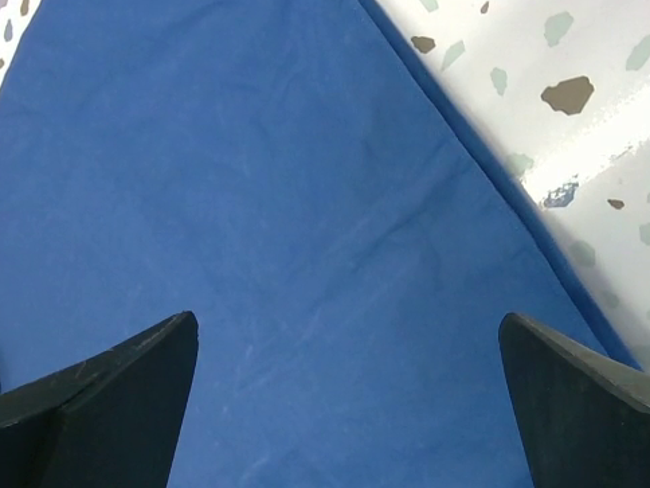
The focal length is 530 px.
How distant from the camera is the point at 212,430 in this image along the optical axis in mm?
352

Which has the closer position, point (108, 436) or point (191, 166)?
point (108, 436)

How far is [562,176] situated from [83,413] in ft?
0.643

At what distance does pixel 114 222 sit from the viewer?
1.244 ft

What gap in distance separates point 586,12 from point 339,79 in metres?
0.111

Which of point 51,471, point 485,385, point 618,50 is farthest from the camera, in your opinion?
point 485,385

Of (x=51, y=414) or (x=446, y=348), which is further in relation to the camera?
(x=446, y=348)

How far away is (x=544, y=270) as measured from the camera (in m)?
0.216

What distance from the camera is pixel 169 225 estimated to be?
0.346 m

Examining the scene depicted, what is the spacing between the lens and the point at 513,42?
0.219m

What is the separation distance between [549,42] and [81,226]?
1.118 feet

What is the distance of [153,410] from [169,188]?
242 millimetres

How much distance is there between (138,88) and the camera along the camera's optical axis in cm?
34.5

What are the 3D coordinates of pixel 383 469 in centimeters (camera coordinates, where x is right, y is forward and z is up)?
(3.1, 27.4, -11.9)

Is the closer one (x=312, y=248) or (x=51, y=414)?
(x=51, y=414)

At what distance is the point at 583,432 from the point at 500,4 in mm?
187

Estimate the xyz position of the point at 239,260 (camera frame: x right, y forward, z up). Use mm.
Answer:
(-50, 316, -10)

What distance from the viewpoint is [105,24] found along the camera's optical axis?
0.355 meters

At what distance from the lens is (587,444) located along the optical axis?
0.302ft

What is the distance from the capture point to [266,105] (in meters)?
0.288

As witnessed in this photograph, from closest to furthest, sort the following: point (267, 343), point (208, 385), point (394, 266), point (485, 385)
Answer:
point (485, 385)
point (394, 266)
point (267, 343)
point (208, 385)

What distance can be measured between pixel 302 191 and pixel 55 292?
268mm

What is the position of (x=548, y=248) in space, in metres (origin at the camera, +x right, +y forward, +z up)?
(0.093, 0.216, -0.002)
